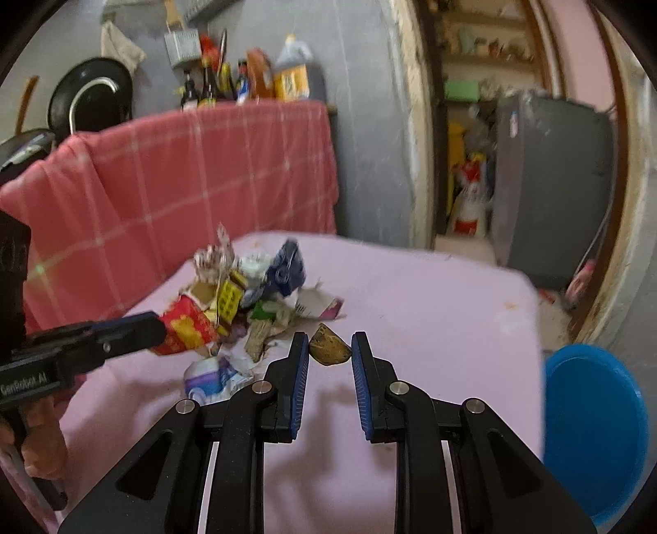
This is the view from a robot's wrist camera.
If I'm looking through this camera, how far away is point (125, 288)? Answer in a sentence. Answer: The camera is 27.7 centimetres from point (125, 288).
If I'm looking through this camera, how far away is point (384, 297)? Answer in a sentence. Answer: The camera is 24.5 centimetres from point (384, 297).
If I'm looking through this camera, how far away is point (281, 351)? Answer in a sentence. Answer: The camera is 18.7 centimetres from point (281, 351).
If I'm looking through this camera, how far away is point (518, 300)? Answer in a sentence. Answer: The camera is 20.3 centimetres from point (518, 300).
If I'm looking through this camera, how far away is point (250, 293)? Answer in a sentence. Answer: The camera is 21.2 centimetres from point (250, 293).
If I'm looking through this camera, how far away is point (460, 106)? Answer in a sentence. Answer: The camera is 116.0 centimetres from point (460, 106).
